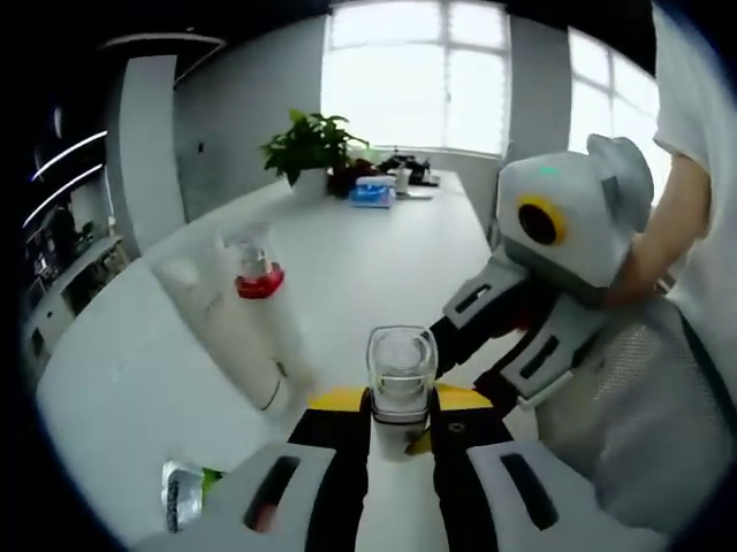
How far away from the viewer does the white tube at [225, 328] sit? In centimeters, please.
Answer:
approximately 13.1 cm
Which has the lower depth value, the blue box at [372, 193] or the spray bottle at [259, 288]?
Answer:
the spray bottle
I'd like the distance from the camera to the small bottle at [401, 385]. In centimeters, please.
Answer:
approximately 10.0 cm
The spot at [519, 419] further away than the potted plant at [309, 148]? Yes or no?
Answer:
no
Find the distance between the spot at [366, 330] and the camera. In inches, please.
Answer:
approximately 12.1 in
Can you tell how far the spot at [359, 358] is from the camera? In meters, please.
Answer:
approximately 0.269 m
